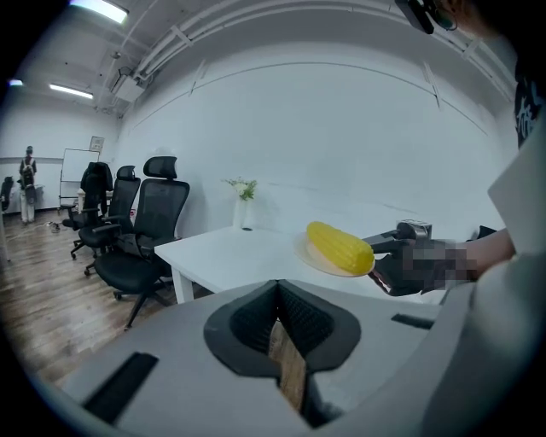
**Question:** Locate any table and estimate the distance from the camera (cm).
**Answer:** (231, 253), 47.9 centimetres

**Question:** From point (297, 130), how far is point (309, 206)?
**Answer:** 53.5 centimetres

**Question:** Any corn in view?
**Answer:** yes

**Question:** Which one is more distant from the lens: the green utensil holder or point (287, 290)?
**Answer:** I'd need a view that shows the green utensil holder, and this one doesn't.

